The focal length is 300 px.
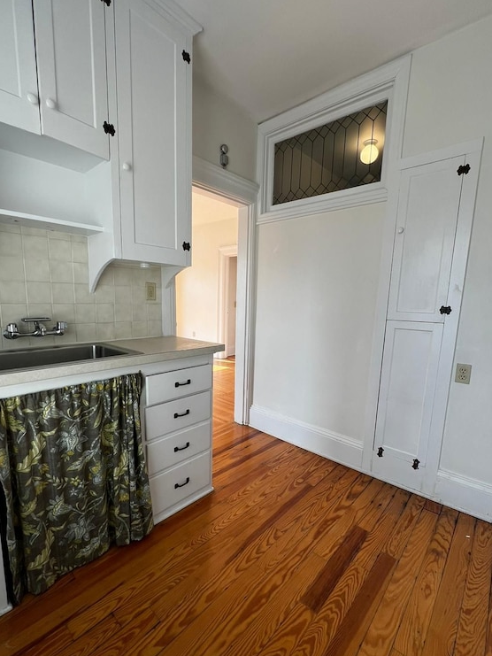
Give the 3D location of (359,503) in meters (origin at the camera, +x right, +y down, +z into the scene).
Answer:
(0.72, 1.11, 1.89)

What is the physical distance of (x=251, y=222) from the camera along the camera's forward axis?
279 cm

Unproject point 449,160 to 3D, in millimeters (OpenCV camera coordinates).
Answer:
(1161, -952, 1842)

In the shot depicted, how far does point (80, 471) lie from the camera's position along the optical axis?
1252 millimetres

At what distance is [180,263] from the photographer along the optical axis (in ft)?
6.10

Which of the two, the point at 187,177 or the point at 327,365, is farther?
the point at 327,365

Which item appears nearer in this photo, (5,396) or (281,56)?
(5,396)

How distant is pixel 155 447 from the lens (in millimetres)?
1557

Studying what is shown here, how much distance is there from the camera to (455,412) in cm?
186

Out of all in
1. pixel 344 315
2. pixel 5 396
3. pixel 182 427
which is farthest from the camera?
pixel 344 315

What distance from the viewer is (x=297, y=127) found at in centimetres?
254

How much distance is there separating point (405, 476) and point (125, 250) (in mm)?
2245

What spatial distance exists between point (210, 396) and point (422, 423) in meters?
1.37

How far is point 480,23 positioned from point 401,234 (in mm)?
1070

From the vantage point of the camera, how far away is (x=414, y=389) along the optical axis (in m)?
1.99

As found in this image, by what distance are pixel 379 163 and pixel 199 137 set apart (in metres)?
1.27

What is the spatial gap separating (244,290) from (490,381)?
1.88 meters

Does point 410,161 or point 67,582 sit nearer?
point 67,582

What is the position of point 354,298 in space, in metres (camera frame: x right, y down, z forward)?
(0.79, -0.20, 2.26)

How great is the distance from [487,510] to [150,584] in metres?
1.89

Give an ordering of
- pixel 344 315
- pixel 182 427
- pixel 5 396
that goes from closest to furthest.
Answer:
1. pixel 5 396
2. pixel 182 427
3. pixel 344 315

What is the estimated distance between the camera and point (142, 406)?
149cm

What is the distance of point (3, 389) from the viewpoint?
1051 mm
